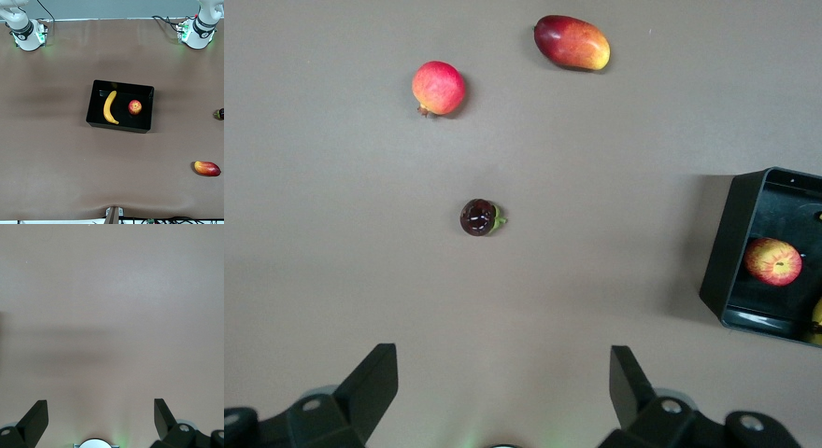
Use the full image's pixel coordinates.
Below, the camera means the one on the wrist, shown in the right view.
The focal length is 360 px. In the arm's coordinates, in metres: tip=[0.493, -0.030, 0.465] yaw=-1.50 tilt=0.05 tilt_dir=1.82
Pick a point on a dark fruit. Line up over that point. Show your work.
Dark fruit: pixel (478, 216)
Spot straight below the gripper: (534, 237)
Gap right in the picture ~ -0.086 m
Gap up in the picture ~ 0.041 m
Picture right, in the arm's axes = (cos(yaw), sin(yaw)) = (cos(-1.50), sin(-1.50)) = (0.071, -0.997)
Picture up, in the arm's axes = (-sin(yaw), cos(yaw)) = (0.997, 0.071)
Move = gap right * picture right + gap up * picture up = -0.086 * (0.071, -0.997) + 0.041 * (0.997, 0.071) = (0.035, 0.089) m
New position = tip + move = (0.493, -0.030) + (0.035, 0.089) = (0.528, 0.059) m
Distance to move = sqrt(0.035**2 + 0.089**2) = 0.096 m
Lined up to begin with (within 0.02 m)? 0.096 >= 0.02, so no
